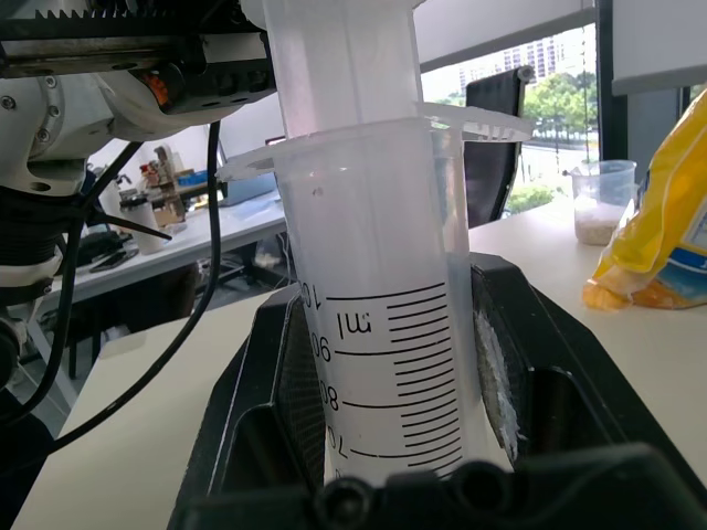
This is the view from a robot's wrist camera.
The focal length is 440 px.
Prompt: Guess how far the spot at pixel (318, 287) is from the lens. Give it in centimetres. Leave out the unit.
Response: 7.8

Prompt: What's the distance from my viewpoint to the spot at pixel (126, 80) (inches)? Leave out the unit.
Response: 7.0

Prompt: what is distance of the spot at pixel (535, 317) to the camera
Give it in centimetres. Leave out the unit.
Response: 6.7

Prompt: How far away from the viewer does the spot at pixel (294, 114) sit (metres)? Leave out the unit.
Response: 0.076

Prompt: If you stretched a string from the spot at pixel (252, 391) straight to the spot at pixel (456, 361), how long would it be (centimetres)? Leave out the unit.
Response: 3.8

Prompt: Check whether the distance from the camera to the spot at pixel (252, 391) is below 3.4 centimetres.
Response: No.

